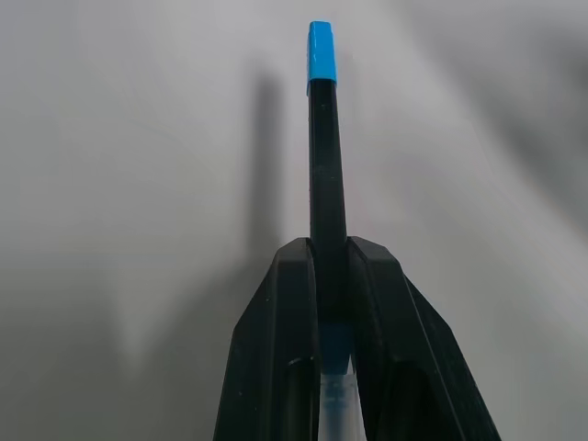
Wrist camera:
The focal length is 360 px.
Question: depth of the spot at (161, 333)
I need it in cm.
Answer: Somewhere near 10.2 centimeters.

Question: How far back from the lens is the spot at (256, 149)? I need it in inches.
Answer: Approximately 5.5 inches.

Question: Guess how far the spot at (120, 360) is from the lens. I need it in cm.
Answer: 9.9 centimeters or so.

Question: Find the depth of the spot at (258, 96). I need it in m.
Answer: Roughly 0.152 meters.

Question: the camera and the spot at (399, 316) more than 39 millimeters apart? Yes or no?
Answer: Yes

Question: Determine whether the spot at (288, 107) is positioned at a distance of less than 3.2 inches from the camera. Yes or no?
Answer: No

